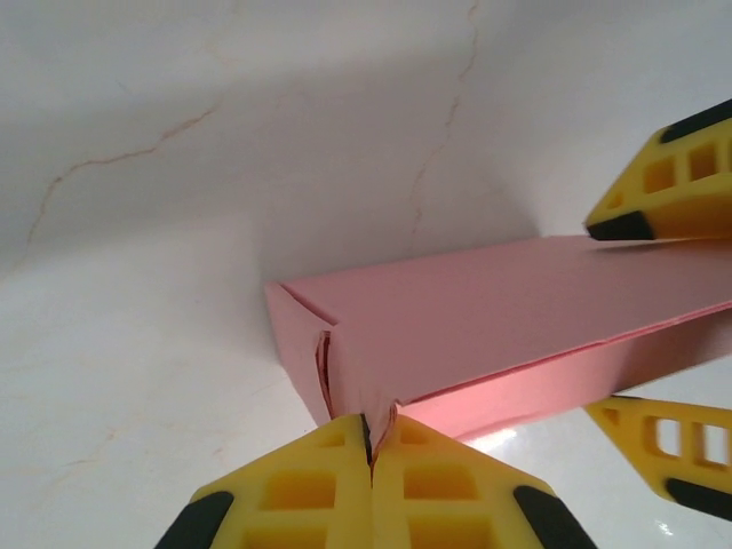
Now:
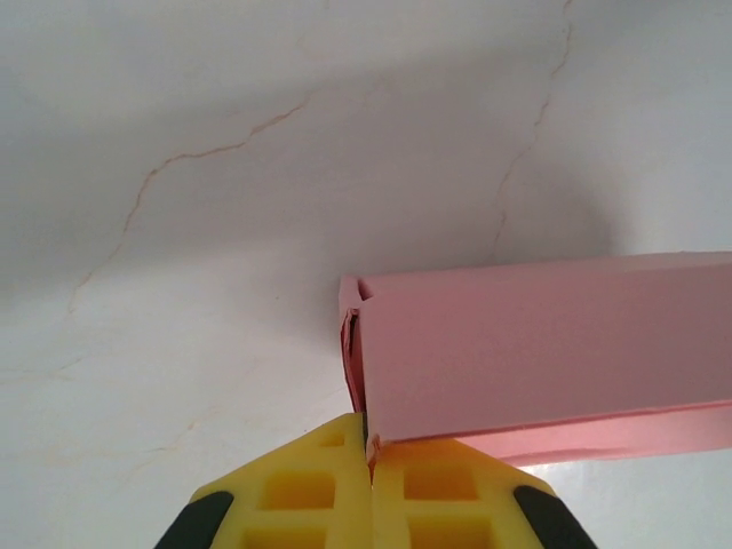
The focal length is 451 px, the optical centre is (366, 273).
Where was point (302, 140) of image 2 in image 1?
[216, 143]
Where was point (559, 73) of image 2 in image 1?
[467, 75]
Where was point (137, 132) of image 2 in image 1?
[38, 138]
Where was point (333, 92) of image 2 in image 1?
[246, 95]
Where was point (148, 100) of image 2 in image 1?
[48, 104]
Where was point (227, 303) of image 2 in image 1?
[144, 310]
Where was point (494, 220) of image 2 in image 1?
[411, 216]
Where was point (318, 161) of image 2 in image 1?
[233, 164]
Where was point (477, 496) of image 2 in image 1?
on the gripper
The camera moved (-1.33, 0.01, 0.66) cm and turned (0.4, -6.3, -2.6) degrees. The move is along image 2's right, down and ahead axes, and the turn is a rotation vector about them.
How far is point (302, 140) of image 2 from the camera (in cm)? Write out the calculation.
Same point in image 1: (216, 143)
Lens distortion: small
With the camera's turn undone = (216, 143) rotated by (-0.4, 6.3, 2.6) degrees = (275, 145)
Shift in x = 275 − 302 = -27 px
Pixels from centre = 275 − 366 = -91 px
Depth = (focal length × move right − pixels from centre × move ahead) / shift = (451 × (-1.33) − (-91) × 0.66) / (-27) = (-599.83 − (-60.06)) / (-27) = -539.77 / (-27) = 20.0 cm
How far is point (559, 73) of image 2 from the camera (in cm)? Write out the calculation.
Same point in image 1: (467, 75)
Lens distortion: small
With the camera's turn undone = (467, 75) rotated by (-0.4, 6.3, 2.6) degrees = (529, 78)
Shift in x = 529 − 559 = -30 px
Pixels from centre = 529 − 366 = 163 px
Depth = (focal length × move right − pixels from centre × move ahead) / shift = (451 × (-1.33) − 163 × 0.66) / (-30) = (-599.83 − 107.58) / (-30) = -707.41 / (-30) = 23.6 cm
